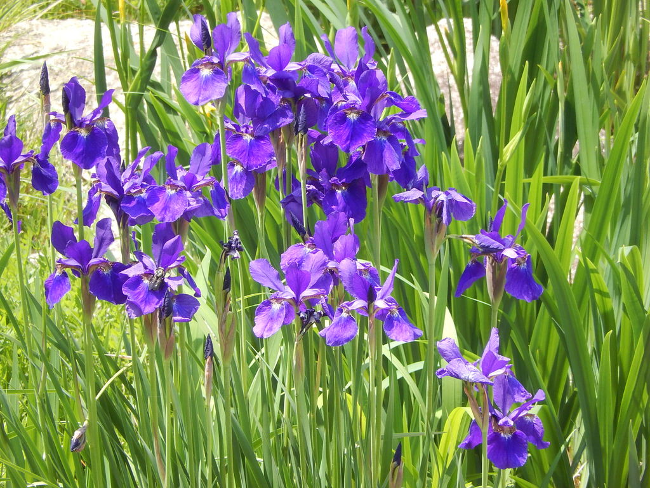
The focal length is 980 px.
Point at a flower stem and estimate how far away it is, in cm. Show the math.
Position in the image: (430, 340)
Edges: (430, 219), (432, 465)
Size in pixels = sqrt((432 - 430)^2 + (465 - 219)^2) = 246 px
Real size: about 23.1 cm
Distance = focal length * real size / size in pixels = 980 * 23.1 / 246 = 92.0 cm
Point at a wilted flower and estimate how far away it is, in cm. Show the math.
Position in the image: (476, 368)
Edges: (444, 359), (510, 361)
Size in pixels = sqrt((510 - 444)^2 + (361 - 359)^2) = 66 px
Real size: about 5.7 cm
Distance = focal length * real size / size in pixels = 980 * 5.7 / 66 = 84.6 cm
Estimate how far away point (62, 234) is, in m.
0.905
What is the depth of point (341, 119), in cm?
88.8
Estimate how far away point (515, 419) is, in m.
0.923
